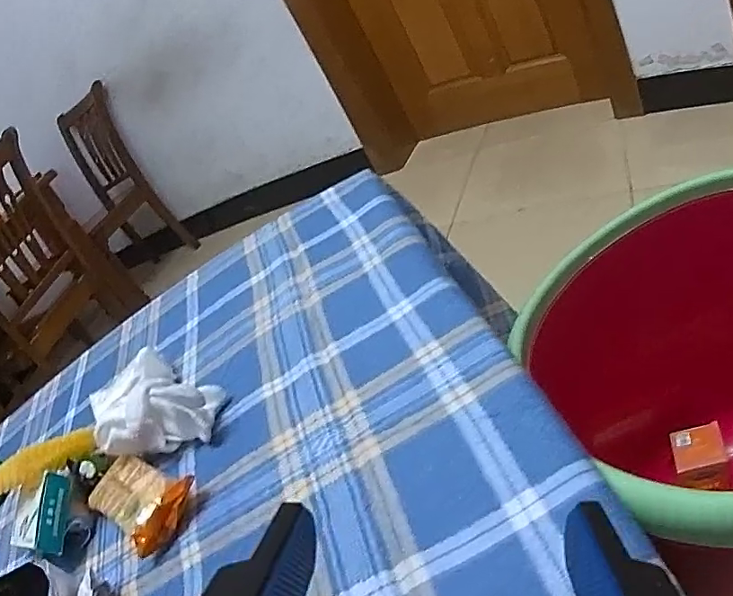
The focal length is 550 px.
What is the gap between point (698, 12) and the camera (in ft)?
4.135

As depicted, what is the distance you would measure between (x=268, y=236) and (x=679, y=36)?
150.8 centimetres

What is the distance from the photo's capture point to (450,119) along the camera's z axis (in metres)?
2.017

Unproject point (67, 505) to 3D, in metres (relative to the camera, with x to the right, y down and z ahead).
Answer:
(-0.190, 0.119, 0.288)

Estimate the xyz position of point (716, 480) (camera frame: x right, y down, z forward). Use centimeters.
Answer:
(27.4, 13.8, 35.2)

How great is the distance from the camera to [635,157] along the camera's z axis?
137.0cm

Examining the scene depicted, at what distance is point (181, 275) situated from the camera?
229.3cm

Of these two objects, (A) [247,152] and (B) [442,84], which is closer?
(B) [442,84]

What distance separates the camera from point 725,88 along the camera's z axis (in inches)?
53.83

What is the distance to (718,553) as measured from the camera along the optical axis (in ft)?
0.623

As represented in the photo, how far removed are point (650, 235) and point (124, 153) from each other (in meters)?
2.320

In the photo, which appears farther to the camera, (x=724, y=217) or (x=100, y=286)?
(x=100, y=286)

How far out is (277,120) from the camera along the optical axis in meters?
2.025

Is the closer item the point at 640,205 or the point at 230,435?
the point at 230,435

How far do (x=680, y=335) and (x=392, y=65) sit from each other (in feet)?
6.006

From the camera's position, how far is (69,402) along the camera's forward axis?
47.0cm

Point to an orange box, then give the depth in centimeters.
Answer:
[702,456], 35.9 centimeters

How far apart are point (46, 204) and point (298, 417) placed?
1.566 meters
